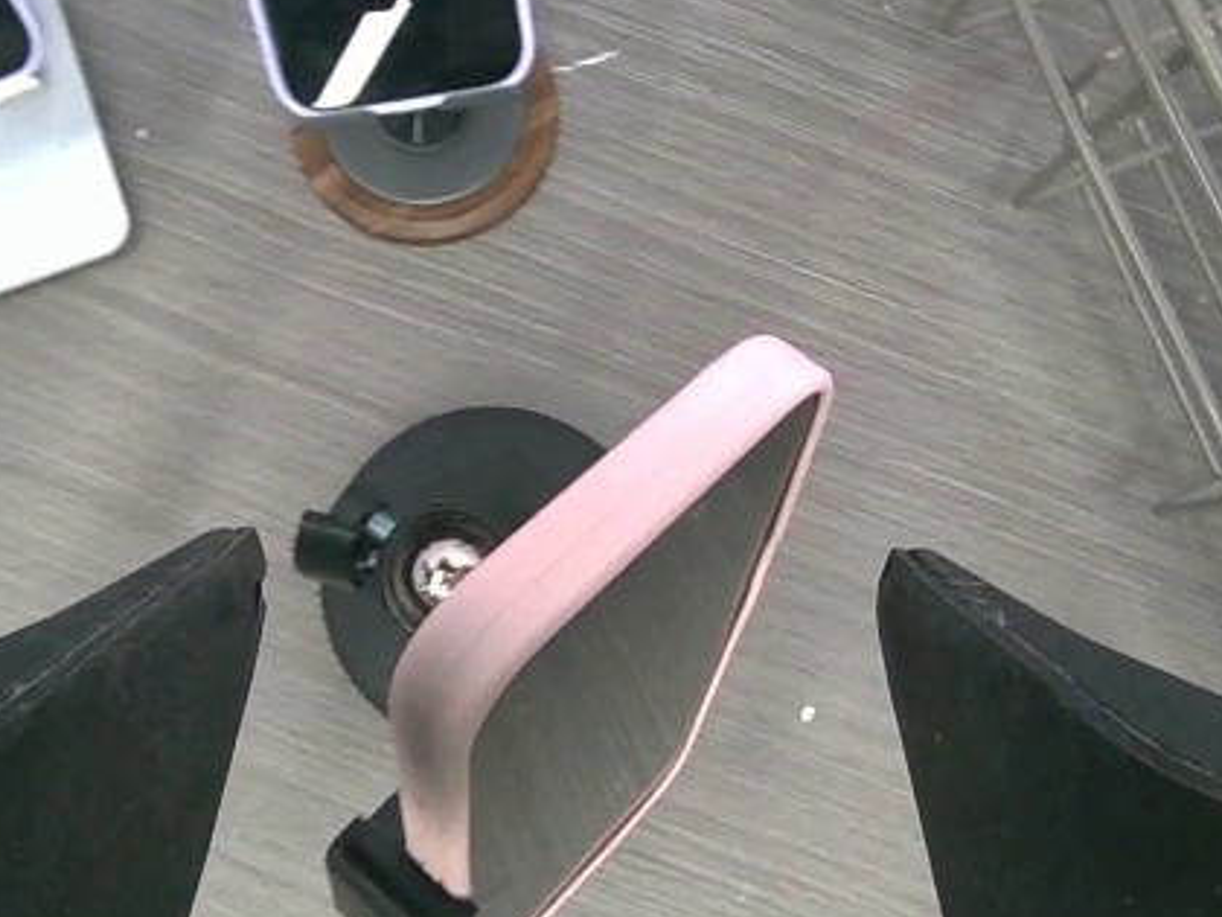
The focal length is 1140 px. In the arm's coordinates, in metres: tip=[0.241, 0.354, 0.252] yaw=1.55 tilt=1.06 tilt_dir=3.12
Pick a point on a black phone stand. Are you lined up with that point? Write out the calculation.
Black phone stand: pixel (461, 478)
Where the gripper would land if lowered vertically: (564, 578)
Error right in the picture ~ -0.039 m
Error up in the picture ~ 0.046 m
Picture right, in the arm's axes = (cos(yaw), sin(yaw)) = (cos(1.55), sin(1.55)) = (0.021, 1.000)
Picture up, in the arm's axes = (-sin(yaw), cos(yaw)) = (-1.000, 0.021)
Move = error right * picture right + error up * picture up = -0.039 * (0.021, 1.000) + 0.046 * (-1.000, 0.021) = (-0.047, -0.038) m
New position = tip + move = (0.241, 0.354) + (-0.047, -0.038) = (0.194, 0.316) m
Distance to move = sqrt((-0.047)**2 + (-0.038)**2) = 0.060 m
Lined up (within 0.02 m)? 0.060 >= 0.02, so no
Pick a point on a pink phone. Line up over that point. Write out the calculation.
Pink phone: pixel (554, 691)
Where the gripper would land if lowered vertically: (564, 578)
Error right in the picture ~ -0.001 m
Error up in the picture ~ -0.014 m
Picture right, in the arm's axes = (cos(yaw), sin(yaw)) = (cos(1.55), sin(1.55)) = (0.021, 1.000)
Picture up, in the arm's axes = (-sin(yaw), cos(yaw)) = (-1.000, 0.021)
Move = error right * picture right + error up * picture up = -0.001 * (0.021, 1.000) + (-0.014) * (-1.000, 0.021) = (0.014, -0.001) m
New position = tip + move = (0.241, 0.354) + (0.014, -0.001) = (0.255, 0.353) m
Distance to move = sqrt(0.014**2 + (-0.001)**2) = 0.014 m
Lined up already (within 0.02 m)? 0.014 < 0.02, so yes
